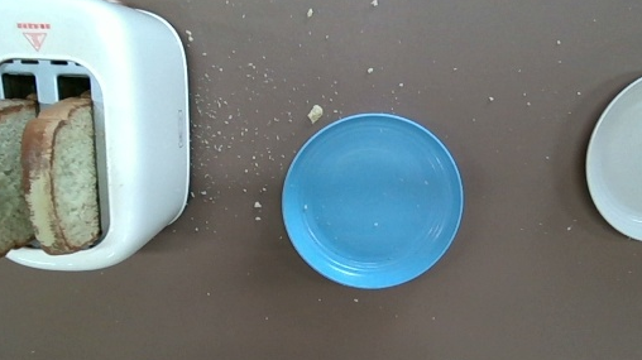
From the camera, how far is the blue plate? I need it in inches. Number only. 21.7
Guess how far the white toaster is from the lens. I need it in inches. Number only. 14.2
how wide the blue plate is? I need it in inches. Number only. 7.8
